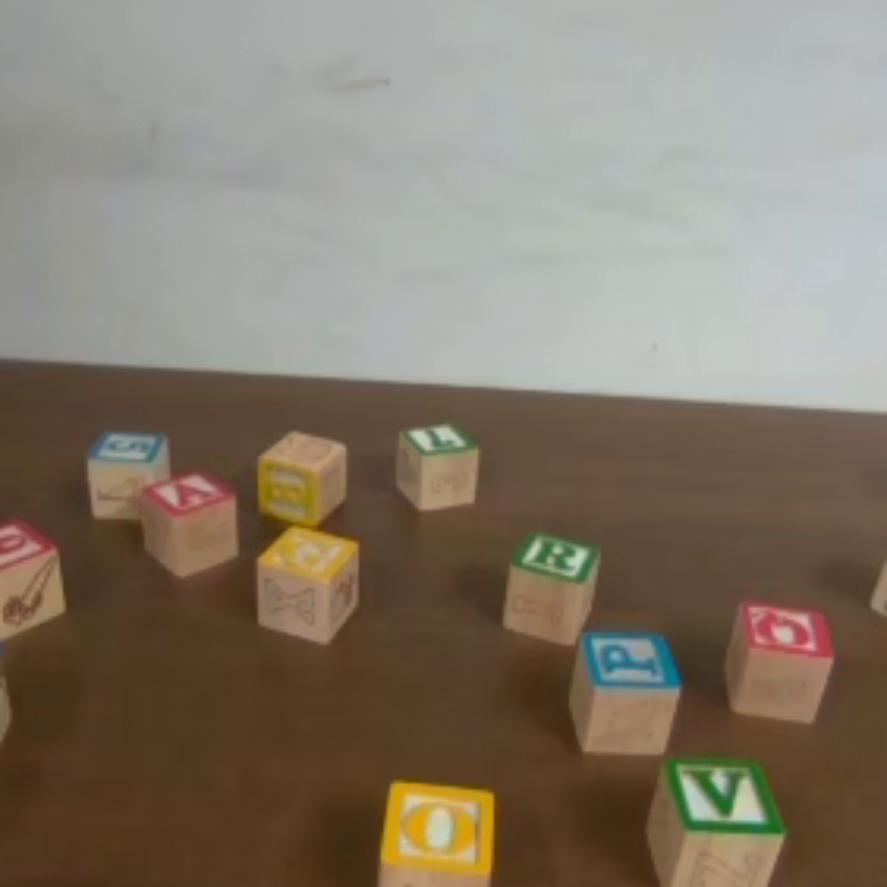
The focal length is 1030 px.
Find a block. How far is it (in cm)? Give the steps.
Pixel: (435, 875)
Endpoints: (381, 857), (493, 870)
Apparent span = sqrt((493 - 381)^2 + (870 - 857)^2) = 113 px
Actual span ≈ 3.1 cm
Depth = focal length * actual span / apparent span = 1030 * 3.1 / 113 = 28.3 cm
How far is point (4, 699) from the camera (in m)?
0.351
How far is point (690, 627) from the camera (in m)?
0.431
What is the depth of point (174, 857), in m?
0.311
